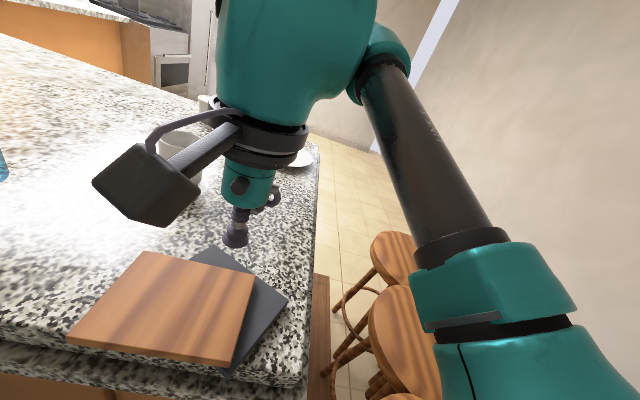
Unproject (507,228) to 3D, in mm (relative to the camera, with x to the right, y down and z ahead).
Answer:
(1430, 217, 1766)

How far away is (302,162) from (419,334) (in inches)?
25.60

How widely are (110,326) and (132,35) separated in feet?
10.938

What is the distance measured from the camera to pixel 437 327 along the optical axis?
0.226 feet

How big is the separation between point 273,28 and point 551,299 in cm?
14.1

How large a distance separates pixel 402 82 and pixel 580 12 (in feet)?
9.257

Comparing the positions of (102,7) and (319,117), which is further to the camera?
(319,117)

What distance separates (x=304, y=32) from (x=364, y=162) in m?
4.162

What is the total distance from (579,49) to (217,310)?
269.2cm

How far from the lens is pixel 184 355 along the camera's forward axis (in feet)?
0.802

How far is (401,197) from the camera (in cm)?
9.8

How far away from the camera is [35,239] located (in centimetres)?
31.5

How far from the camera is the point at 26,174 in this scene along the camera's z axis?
1.298 feet

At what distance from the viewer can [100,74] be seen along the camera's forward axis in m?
0.872

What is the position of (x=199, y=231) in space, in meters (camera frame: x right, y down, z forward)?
(-0.219, 0.057, 0.422)

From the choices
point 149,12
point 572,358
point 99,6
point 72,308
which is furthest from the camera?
point 149,12

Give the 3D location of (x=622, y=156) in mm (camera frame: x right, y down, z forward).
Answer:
(1655, -238, 1267)

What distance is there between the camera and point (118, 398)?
0.490m

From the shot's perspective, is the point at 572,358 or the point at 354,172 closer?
the point at 572,358

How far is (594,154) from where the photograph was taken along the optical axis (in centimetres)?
138.8

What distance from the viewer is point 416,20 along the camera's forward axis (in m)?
3.629

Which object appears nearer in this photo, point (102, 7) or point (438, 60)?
point (102, 7)

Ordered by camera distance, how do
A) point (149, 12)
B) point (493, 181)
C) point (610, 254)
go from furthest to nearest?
1. point (149, 12)
2. point (493, 181)
3. point (610, 254)
